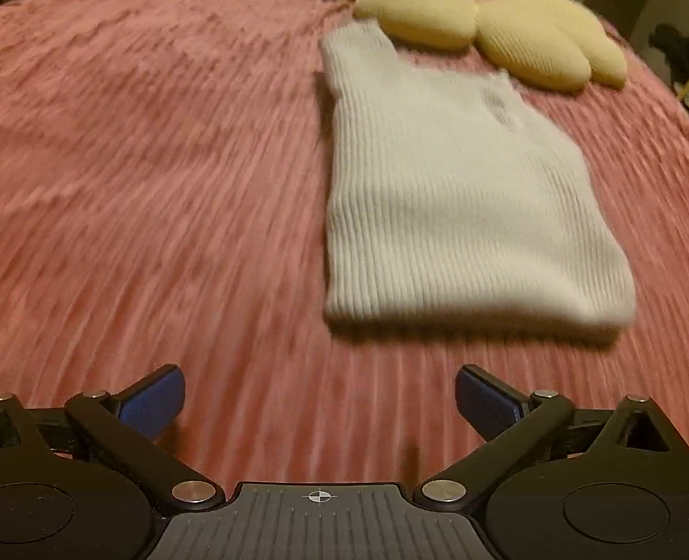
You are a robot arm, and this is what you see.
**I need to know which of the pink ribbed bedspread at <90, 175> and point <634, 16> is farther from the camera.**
point <634, 16>

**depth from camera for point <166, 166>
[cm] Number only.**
28.0

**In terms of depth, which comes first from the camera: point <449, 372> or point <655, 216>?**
point <449, 372>

